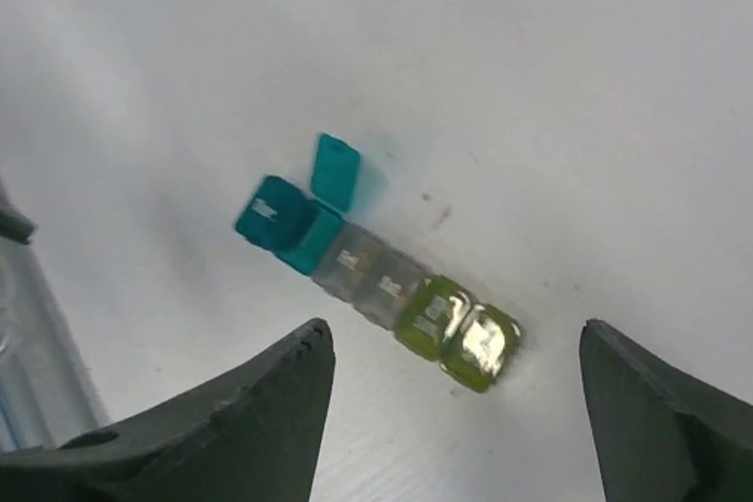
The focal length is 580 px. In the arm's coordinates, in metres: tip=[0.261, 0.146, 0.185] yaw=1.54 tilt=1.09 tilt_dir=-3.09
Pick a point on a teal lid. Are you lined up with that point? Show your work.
Teal lid: at (337, 163)
Going straight down, the gripper lands at: (506, 358)
Offset right in the image ≈ -0.086 m
Offset up in the image ≈ 0.100 m
Image right, in the arm's axes = (cos(yaw), sin(yaw)) = (cos(1.54), sin(1.54)) = (0.031, 1.000)
Image up, in the arm's axes = (-sin(yaw), cos(yaw)) = (-1.000, 0.031)
Move = offset right × image right + offset up × image up = -0.086 × (0.031, 1.000) + 0.100 × (-1.000, 0.031) = (-0.103, -0.083) m
Goal = tip + move = (0.261, 0.146) + (-0.103, -0.083) = (0.158, 0.063) m
Length of the move = √((-0.103)² + (-0.083)²) = 0.132 m
Lined up (within 0.02 m)? 0.132 ≥ 0.02, so no
